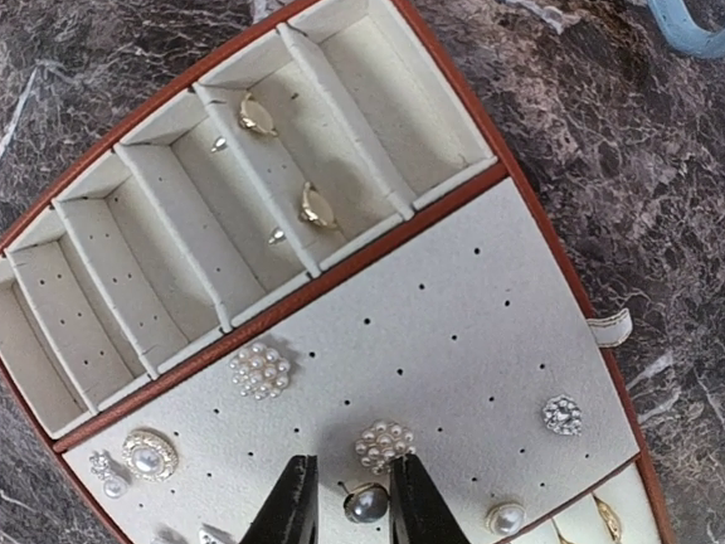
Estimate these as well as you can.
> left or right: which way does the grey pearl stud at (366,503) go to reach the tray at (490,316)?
right
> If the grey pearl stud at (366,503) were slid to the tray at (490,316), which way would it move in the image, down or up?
up
